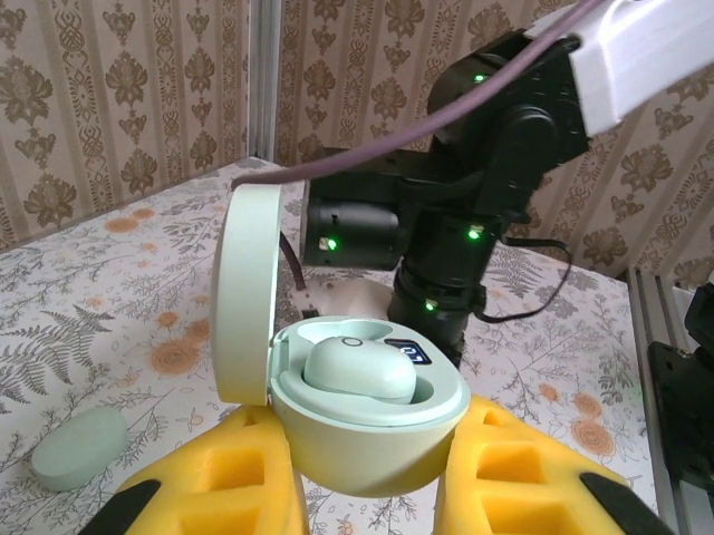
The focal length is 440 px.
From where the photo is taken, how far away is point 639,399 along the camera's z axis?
457mm

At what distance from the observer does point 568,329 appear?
0.542 meters

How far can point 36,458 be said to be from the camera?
28.8 cm

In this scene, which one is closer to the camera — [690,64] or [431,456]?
[431,456]

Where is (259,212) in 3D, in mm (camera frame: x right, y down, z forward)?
(-20, -11, 85)

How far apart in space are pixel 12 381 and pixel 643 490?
53.9 centimetres

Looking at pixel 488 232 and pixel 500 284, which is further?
pixel 500 284

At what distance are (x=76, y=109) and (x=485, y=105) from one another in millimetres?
562

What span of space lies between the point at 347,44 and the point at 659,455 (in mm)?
731

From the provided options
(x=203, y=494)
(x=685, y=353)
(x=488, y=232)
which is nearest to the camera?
(x=203, y=494)

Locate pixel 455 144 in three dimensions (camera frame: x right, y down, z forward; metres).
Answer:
(0.050, -0.065, 0.227)

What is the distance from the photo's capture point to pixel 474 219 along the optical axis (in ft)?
0.831

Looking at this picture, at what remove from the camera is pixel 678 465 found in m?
0.385

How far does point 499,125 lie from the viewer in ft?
0.689

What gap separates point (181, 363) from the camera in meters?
0.404

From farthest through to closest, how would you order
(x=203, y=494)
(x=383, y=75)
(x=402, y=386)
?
(x=383, y=75) > (x=402, y=386) > (x=203, y=494)

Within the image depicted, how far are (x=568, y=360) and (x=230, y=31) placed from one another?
0.734 meters

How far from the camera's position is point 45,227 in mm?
570

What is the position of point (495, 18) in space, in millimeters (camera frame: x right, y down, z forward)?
(201, -372, 641)

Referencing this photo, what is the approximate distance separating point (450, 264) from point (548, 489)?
21.1cm

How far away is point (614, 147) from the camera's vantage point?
64.6cm

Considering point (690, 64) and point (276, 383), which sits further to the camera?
point (690, 64)

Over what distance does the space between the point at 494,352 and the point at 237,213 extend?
1.472 ft
